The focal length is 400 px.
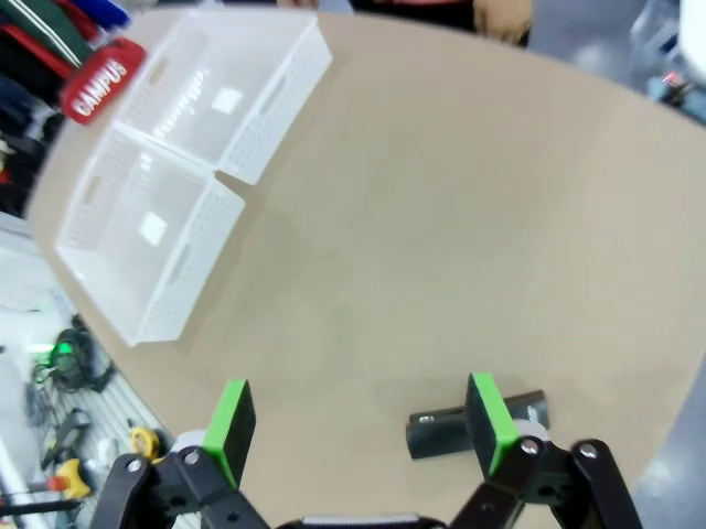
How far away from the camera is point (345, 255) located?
0.40 meters

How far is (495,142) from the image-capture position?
35.9cm

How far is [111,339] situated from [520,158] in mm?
587

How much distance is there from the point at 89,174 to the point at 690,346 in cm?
77.3

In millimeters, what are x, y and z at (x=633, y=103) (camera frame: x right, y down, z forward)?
(284, -172, 309)

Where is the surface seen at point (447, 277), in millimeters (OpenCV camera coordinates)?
(85, 4, 355)

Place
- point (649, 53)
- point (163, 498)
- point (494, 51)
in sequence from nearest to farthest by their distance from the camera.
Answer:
point (163, 498)
point (494, 51)
point (649, 53)

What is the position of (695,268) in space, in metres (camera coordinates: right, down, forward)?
(0.306, -0.004, 0.264)

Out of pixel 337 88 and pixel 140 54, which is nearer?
pixel 337 88

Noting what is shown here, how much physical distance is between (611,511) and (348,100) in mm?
451

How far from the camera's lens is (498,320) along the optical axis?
1.083ft

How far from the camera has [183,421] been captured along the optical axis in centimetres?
44.1

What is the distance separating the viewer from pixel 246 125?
389mm

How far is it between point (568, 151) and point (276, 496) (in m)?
0.46

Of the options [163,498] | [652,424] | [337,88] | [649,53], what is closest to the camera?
[163,498]

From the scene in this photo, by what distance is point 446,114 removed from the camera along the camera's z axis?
38.5cm

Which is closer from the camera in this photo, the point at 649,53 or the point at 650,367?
the point at 650,367

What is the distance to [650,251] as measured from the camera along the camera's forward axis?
11.26 inches

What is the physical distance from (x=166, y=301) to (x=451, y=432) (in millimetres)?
324

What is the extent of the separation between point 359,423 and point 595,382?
0.22m

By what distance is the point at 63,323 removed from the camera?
0.80 metres

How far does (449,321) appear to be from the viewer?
347mm

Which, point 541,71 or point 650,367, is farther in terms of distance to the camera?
point 541,71
